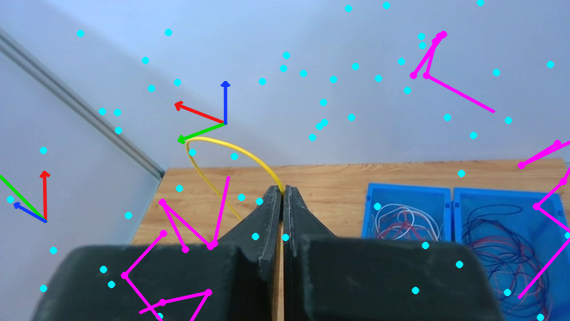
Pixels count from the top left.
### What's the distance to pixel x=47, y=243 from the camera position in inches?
28.9

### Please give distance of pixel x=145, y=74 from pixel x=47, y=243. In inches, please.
20.1

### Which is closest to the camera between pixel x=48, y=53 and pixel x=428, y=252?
pixel x=428, y=252

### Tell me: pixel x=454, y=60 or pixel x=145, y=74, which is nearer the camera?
pixel x=454, y=60

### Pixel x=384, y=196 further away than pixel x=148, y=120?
no

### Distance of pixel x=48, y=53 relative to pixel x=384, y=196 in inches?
33.0

